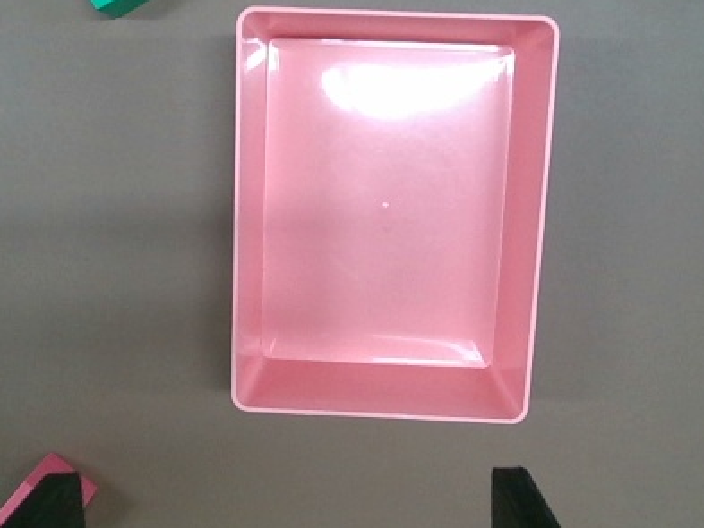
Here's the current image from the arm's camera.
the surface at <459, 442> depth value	0.681 m.
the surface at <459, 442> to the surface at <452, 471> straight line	0.031 m.
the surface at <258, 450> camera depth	0.686 m.
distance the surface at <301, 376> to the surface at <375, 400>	0.075 m.
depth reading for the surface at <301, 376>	0.634 m.
